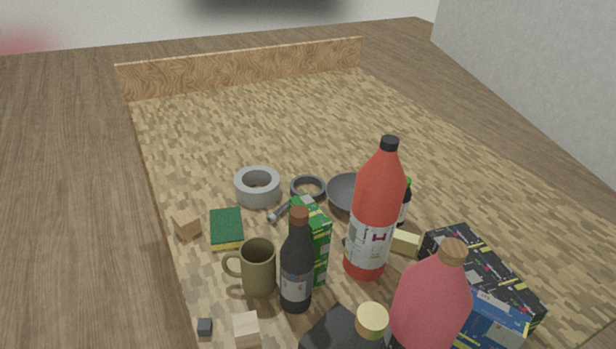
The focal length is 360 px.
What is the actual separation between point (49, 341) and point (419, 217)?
152.4 centimetres

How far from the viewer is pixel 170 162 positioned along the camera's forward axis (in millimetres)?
1023

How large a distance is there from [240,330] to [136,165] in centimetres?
209.5

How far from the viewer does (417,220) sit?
2.892 feet

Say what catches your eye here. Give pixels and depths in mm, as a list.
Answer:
- bottle (431,301): 412 mm
- sponge (226,228): 797 mm

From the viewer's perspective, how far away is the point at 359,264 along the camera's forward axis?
70.4cm

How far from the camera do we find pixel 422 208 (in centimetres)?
91.9

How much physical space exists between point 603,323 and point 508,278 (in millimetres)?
216

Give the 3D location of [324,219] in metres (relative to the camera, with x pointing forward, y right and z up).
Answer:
(0.624, 0.028, -0.078)

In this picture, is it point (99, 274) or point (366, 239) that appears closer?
point (366, 239)

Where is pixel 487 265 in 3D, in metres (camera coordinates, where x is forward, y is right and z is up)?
(0.676, 0.337, -0.171)

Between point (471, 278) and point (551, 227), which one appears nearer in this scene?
point (471, 278)

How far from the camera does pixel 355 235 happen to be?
0.67 metres

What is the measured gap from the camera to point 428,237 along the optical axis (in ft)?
2.41

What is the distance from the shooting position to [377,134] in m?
1.21

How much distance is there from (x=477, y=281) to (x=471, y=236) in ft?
0.37

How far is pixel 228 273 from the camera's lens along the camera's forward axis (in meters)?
0.69

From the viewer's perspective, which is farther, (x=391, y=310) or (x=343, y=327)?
(x=343, y=327)
